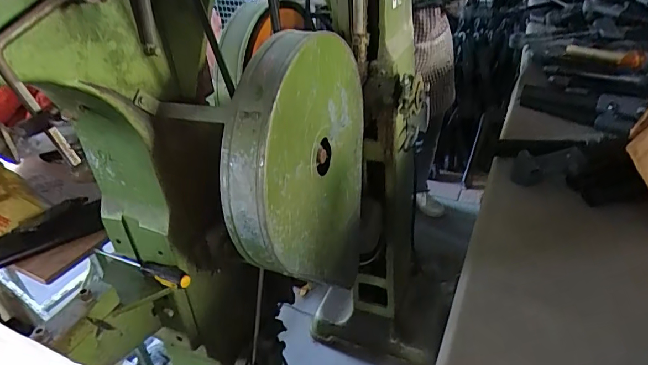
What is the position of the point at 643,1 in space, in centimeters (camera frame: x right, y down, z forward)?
(135.1, -76.5, 186.7)

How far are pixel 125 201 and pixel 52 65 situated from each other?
0.277 meters

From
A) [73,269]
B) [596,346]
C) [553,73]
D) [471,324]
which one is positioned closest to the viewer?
[596,346]

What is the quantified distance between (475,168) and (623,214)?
1.511 meters

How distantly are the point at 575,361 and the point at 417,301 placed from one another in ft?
3.228

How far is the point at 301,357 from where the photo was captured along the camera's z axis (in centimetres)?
164.1

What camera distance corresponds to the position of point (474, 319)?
2.416 feet

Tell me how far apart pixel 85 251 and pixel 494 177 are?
3.222ft

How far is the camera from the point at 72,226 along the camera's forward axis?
3.440ft

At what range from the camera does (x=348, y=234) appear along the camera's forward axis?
3.262 feet

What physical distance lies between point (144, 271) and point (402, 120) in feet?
2.295

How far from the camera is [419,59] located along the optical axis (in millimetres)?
1687

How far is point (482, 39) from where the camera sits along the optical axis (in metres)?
2.568

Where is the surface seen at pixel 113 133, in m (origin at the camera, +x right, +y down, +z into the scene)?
(-0.317, -0.074, 0.666)

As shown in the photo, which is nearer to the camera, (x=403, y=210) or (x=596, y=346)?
(x=596, y=346)

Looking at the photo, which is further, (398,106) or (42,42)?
(398,106)

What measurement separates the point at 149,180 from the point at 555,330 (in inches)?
26.81

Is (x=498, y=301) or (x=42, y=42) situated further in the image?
(x=498, y=301)

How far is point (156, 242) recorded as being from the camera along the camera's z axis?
2.503 ft

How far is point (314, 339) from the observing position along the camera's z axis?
1.622 metres

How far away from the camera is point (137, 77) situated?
2.136 ft

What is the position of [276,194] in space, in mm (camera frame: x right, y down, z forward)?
(-68, 17, 640)

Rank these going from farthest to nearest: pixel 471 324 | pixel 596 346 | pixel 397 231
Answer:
pixel 397 231, pixel 471 324, pixel 596 346
